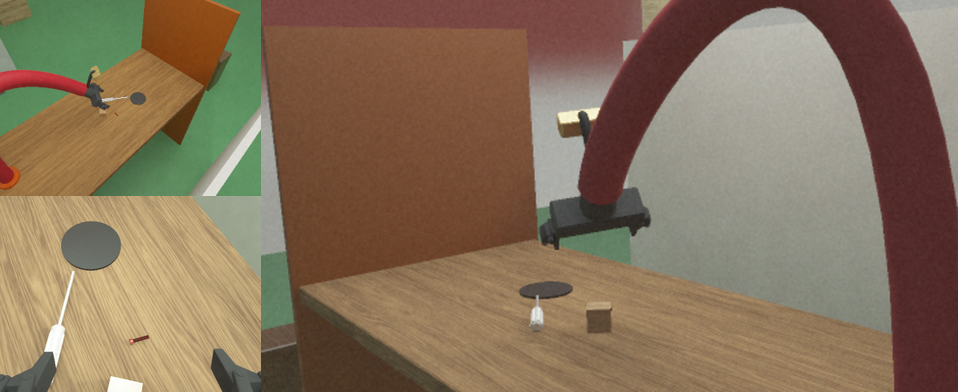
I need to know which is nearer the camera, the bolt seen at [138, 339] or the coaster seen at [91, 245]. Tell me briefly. The bolt.
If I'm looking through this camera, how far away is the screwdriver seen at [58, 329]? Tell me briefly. About 10.3 inches.
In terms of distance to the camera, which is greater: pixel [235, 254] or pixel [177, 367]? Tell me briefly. Pixel [235, 254] is the more distant one.
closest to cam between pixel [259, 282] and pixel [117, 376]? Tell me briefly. Looks like pixel [117, 376].
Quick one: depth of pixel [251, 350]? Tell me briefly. Roughly 11.2 inches from the viewpoint.
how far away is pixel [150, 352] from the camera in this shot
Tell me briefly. Approximately 10.8 inches.
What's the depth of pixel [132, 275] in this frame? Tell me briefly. Roughly 12.6 inches.
